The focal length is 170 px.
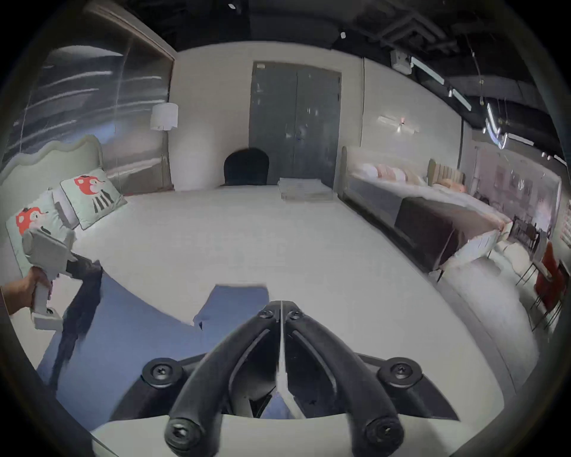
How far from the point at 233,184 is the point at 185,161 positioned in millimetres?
1319

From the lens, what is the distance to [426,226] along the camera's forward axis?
1048 millimetres

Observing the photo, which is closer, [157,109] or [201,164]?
[157,109]

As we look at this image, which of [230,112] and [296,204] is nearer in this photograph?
[296,204]

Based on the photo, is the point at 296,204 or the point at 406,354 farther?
the point at 296,204

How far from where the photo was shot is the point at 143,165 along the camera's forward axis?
5.176ft

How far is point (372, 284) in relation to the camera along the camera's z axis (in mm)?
344

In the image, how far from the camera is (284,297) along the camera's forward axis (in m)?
0.310

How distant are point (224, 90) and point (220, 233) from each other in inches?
102.18

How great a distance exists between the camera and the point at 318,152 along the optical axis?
8.333ft

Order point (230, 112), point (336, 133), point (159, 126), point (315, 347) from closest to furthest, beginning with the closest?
point (315, 347) < point (159, 126) < point (230, 112) < point (336, 133)

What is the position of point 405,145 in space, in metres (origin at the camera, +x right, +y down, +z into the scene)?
(2.395, -1.663, 2.543)

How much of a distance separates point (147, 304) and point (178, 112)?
9.481 feet

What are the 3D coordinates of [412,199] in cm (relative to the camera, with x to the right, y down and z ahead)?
(116.6, -27.8, 125.4)

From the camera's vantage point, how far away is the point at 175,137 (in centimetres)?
200.8

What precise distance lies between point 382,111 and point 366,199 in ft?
6.218

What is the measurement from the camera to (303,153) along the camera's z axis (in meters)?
2.522

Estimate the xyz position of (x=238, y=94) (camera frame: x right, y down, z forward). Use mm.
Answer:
(-698, -2025, 1941)

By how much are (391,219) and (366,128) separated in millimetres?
1864

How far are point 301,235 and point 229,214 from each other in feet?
1.032

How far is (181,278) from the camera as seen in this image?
329mm

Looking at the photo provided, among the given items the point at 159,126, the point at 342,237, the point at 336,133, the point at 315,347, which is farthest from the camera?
the point at 336,133

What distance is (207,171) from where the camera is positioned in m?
2.340
